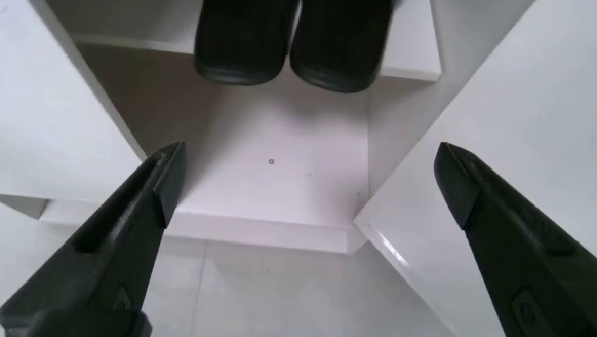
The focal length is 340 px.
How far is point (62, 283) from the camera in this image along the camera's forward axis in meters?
0.065

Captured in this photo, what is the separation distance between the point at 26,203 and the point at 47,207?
0.091 ft

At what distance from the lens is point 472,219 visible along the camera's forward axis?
0.341 feet

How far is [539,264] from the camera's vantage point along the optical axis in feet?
0.246

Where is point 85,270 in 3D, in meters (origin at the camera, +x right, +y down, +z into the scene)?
(-0.044, 0.021, 0.067)

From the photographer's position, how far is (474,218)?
0.103 meters

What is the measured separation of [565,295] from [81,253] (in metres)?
0.102

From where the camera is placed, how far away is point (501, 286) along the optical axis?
0.296ft

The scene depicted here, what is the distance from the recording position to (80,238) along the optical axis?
2.93 inches

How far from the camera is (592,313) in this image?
0.065m

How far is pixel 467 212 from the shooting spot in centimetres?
10.6

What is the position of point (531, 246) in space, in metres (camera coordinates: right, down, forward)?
(0.054, 0.018, 0.078)
